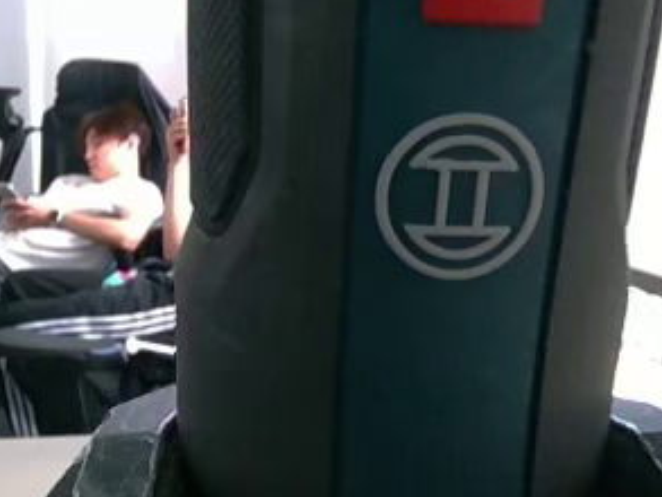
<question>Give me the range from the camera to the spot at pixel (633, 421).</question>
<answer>7.9 cm</answer>
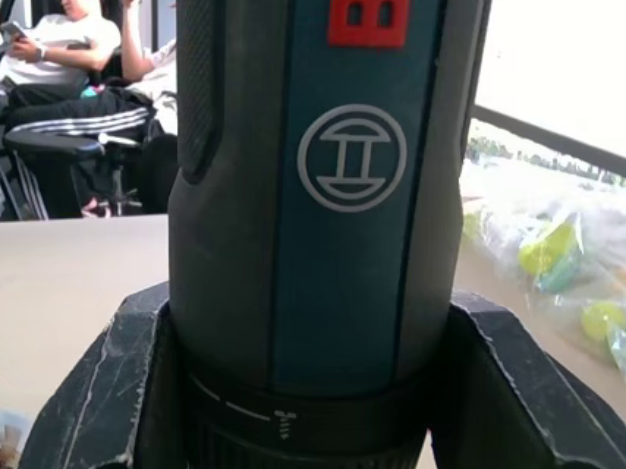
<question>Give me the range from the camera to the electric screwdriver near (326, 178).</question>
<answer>6.1 cm</answer>
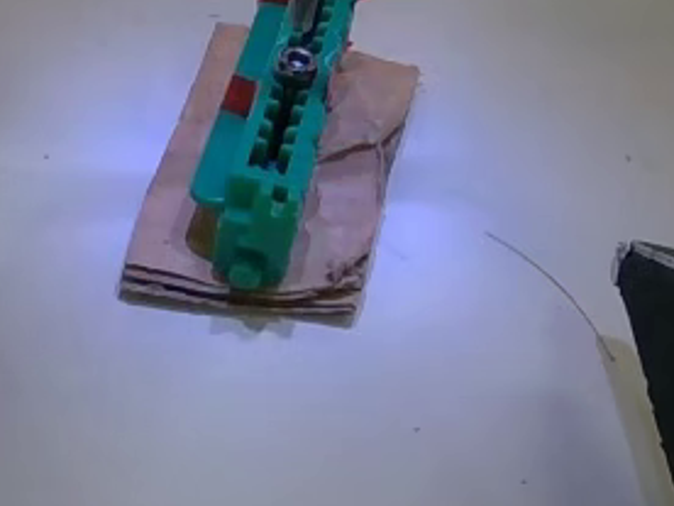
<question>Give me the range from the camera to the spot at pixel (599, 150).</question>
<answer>13.6 cm</answer>
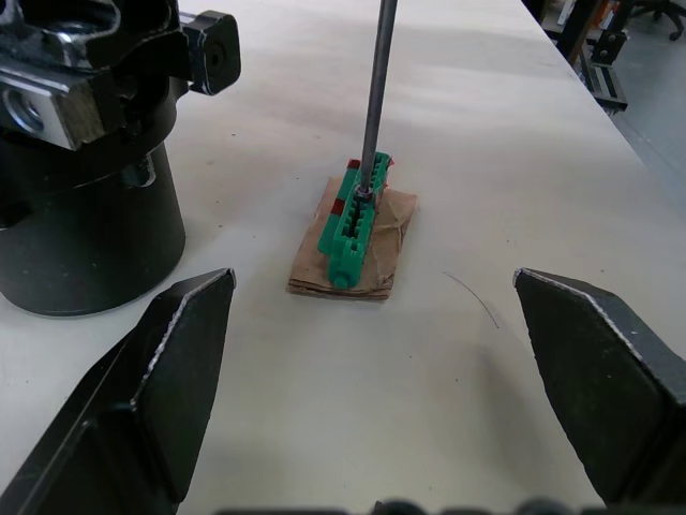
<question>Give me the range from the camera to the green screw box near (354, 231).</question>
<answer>11.3 cm</answer>
